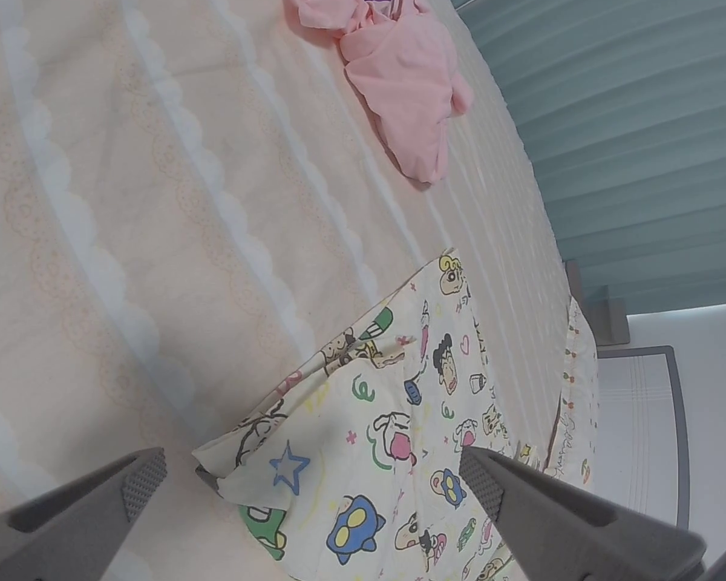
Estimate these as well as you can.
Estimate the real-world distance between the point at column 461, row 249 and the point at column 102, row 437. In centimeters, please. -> 39.6 cm
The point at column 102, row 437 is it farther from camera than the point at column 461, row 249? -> no
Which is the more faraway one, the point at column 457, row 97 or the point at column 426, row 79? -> the point at column 457, row 97
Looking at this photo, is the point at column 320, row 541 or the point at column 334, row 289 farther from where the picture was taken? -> the point at column 334, row 289
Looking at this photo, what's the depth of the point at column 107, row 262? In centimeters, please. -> 11.1 cm
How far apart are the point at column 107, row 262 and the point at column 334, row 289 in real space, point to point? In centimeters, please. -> 14.0 cm
